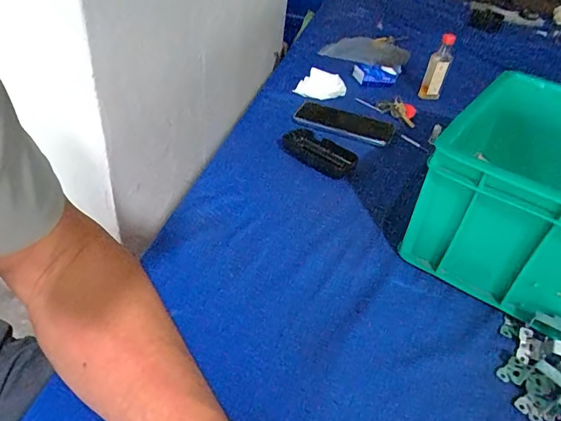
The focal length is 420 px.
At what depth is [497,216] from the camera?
387 mm

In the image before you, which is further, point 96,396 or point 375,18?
point 375,18

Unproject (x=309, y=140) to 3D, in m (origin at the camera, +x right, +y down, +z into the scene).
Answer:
(0.043, -0.103, 0.619)

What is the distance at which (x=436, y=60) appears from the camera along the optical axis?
77.6cm

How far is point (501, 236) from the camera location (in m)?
0.40

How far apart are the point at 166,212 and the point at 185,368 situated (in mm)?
789

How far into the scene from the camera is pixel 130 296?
31.4 centimetres

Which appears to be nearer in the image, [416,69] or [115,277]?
[115,277]

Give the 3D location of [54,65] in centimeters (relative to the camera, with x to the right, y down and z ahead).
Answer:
(-39.0, -25.0, 72.6)

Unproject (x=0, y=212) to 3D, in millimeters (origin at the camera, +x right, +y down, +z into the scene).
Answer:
(-171, 1, 257)

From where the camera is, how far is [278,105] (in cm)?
69.8

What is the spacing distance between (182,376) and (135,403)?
3.3 centimetres

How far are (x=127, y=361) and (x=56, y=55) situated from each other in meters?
0.63

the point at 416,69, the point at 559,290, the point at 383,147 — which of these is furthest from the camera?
the point at 416,69

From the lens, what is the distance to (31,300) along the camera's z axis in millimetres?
317

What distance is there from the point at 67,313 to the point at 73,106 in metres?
0.58

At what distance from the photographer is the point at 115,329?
29.5cm

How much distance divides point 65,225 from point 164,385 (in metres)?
0.15

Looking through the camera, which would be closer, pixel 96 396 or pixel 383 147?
pixel 96 396

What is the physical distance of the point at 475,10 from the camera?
4.751 ft

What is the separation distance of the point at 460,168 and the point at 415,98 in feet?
1.48

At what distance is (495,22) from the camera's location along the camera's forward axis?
1396mm

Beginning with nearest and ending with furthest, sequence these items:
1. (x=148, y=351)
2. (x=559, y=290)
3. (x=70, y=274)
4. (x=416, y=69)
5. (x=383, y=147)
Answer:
(x=148, y=351), (x=70, y=274), (x=559, y=290), (x=383, y=147), (x=416, y=69)
